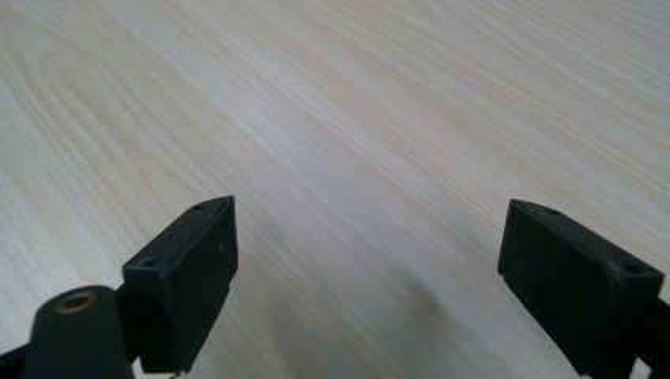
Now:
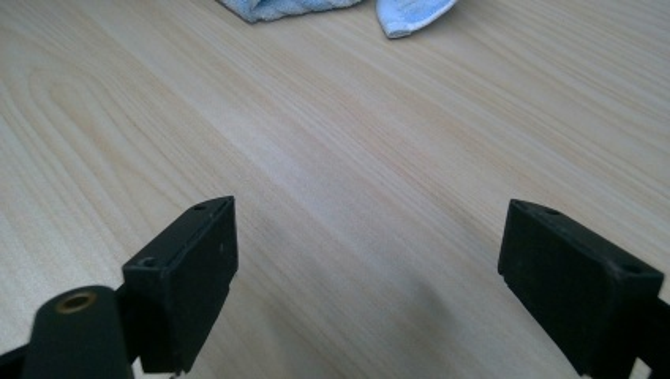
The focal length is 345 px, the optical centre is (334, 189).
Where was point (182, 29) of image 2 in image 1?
[191, 16]
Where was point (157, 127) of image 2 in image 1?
[168, 112]
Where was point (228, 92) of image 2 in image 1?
[237, 79]
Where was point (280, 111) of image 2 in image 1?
[288, 98]
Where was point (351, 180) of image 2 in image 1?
[357, 166]
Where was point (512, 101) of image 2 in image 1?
[514, 92]
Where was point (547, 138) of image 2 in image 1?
[548, 128]
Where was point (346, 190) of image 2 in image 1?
[353, 175]
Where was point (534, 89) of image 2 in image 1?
[536, 80]
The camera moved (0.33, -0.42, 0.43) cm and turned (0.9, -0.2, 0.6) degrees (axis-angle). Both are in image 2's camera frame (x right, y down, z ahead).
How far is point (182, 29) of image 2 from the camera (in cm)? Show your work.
In image 1: (191, 16)
Lens distortion: small
With the camera's turn undone = (191, 16) rotated by (-0.9, 0.2, -0.6) degrees = (192, 24)
Shift in x = 192 − 182 = 10 px
Pixels from centre = 192 − 334 = -142 px
Depth = (focal length × move right − pixels from centre × move ahead) / shift = (345 × 0.33 − (-142) × 0.43) / 10 = (113.85 − (-61.06)) / 10 = 174.91 / 10 = 17.5 cm
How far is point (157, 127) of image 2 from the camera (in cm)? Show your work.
In image 1: (168, 112)
Lens distortion: small
With the camera's turn undone = (168, 112) rotated by (-0.9, 0.2, -0.6) degrees = (169, 120)
Shift in x = 169 − 157 = 12 px
Pixels from centre = 169 − 334 = -165 px
Depth = (focal length × move right − pixels from centre × move ahead) / shift = (345 × 0.33 − (-165) × 0.43) / 12 = (113.85 − (-70.95)) / 12 = 184.8 / 12 = 15.4 cm
